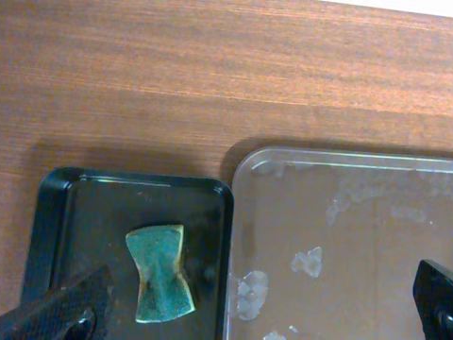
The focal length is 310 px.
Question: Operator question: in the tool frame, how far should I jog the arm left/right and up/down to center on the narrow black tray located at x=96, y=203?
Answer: left by 7.2 inches, then down by 4.1 inches

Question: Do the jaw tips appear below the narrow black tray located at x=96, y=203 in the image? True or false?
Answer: true

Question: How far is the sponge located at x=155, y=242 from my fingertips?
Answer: 9.5 inches

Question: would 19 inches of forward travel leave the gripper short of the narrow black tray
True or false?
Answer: false

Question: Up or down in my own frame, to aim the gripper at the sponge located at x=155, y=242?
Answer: down

